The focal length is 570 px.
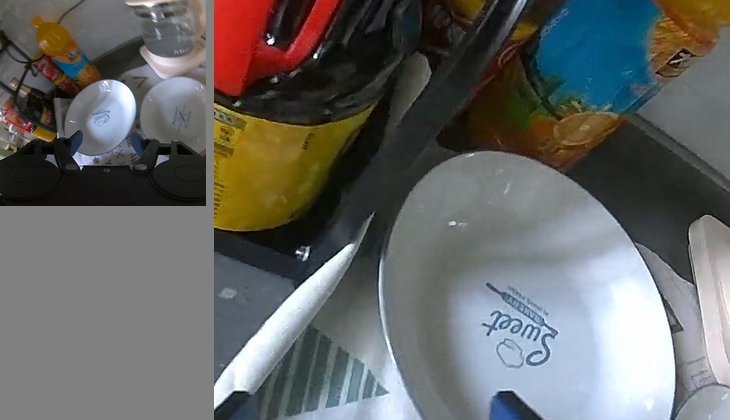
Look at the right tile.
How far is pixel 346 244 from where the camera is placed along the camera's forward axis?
0.223 metres

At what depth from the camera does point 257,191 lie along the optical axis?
7.97 inches

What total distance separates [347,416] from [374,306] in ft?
0.186

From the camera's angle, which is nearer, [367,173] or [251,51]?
[251,51]

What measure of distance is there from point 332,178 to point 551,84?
0.480 feet

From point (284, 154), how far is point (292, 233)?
57 mm

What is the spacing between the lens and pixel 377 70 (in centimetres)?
18.4

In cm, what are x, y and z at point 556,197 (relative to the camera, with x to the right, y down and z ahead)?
(5.1, -0.8, 34.5)

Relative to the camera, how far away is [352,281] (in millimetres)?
268

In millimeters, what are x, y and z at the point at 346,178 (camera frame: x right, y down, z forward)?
(-51, -14, 231)

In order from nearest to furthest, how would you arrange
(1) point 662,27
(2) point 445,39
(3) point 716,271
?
1. (1) point 662,27
2. (2) point 445,39
3. (3) point 716,271

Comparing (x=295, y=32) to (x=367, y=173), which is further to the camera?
(x=367, y=173)

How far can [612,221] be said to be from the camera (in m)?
0.353

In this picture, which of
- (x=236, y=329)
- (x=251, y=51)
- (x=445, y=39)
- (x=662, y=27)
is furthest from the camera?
(x=445, y=39)

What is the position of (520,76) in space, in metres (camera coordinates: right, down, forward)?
(0.030, -0.078, 0.329)

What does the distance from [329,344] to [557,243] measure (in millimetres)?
164

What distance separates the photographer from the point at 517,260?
33.6cm

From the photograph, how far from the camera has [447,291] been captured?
296mm

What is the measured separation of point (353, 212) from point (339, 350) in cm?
7.5

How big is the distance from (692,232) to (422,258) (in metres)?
0.275

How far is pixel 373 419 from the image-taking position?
0.237m

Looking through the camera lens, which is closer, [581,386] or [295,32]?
[295,32]

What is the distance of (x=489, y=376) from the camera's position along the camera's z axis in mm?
285
